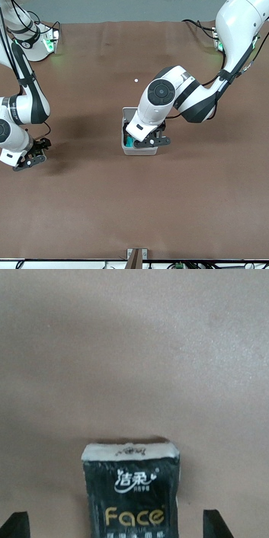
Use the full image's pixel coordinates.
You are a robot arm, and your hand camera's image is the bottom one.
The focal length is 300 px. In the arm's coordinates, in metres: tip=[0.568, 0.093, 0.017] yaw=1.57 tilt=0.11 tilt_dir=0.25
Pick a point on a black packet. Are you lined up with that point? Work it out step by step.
Black packet: pixel (132, 516)
Going straight down, the gripper lands at: (116, 516)
Offset right in the picture: about 0.008 m
Offset up in the picture: about 0.006 m
Picture right, in the arm's axes = (cos(yaw), sin(yaw)) = (cos(1.57), sin(1.57)) = (0.001, 1.000)
Picture up, in the arm's axes = (-sin(yaw), cos(yaw)) = (-1.000, 0.001)
Move = offset right * picture right + offset up * picture up = 0.008 * (0.001, 1.000) + 0.006 * (-1.000, 0.001) = (-0.006, 0.008) m
Target = tip + move = (0.568, 0.093) + (-0.006, 0.008) = (0.562, 0.101) m
Length of the move = sqrt((-0.006)^2 + 0.008^2) = 0.010 m
Lined up (within 0.02 m)? 0.010 < 0.02, so yes
